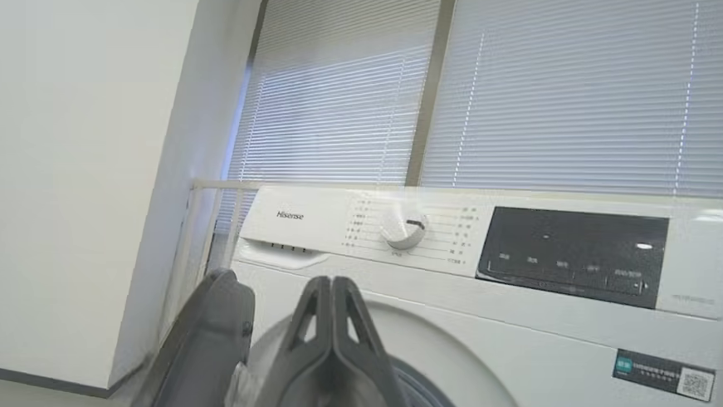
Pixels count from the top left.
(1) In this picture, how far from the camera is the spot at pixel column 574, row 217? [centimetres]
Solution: 36.5
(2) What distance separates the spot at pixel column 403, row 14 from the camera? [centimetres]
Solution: 117.9
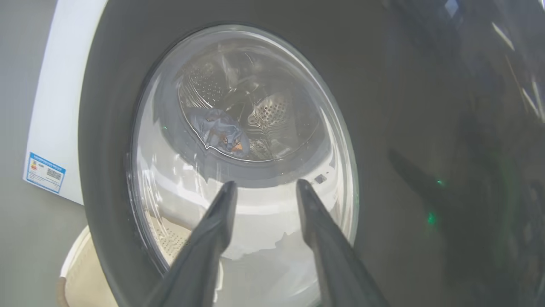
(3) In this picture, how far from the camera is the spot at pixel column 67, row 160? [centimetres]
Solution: 36.1
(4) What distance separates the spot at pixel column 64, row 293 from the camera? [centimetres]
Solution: 29.1
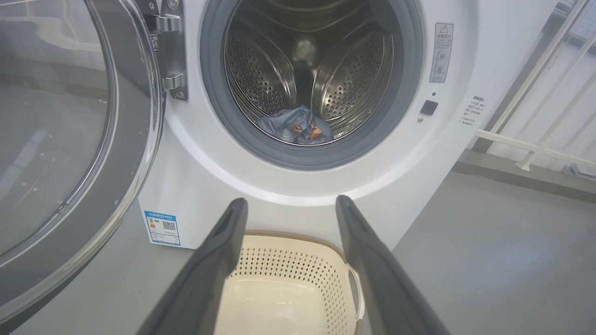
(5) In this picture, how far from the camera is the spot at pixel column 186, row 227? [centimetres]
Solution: 48.6
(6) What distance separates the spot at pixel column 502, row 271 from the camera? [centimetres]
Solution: 70.4
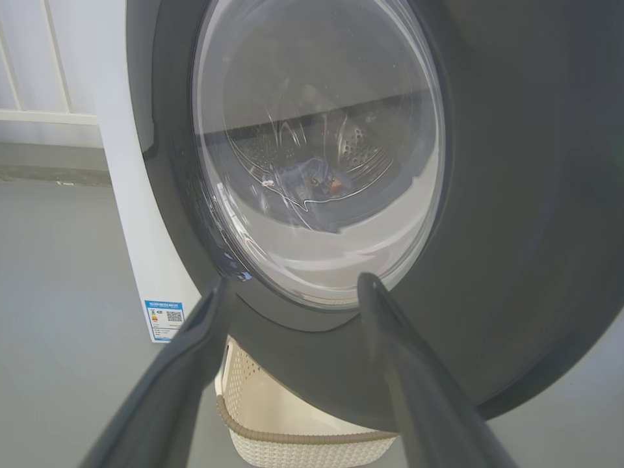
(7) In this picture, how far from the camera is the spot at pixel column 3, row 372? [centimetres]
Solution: 52.8
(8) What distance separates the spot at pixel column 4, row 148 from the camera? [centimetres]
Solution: 106.2
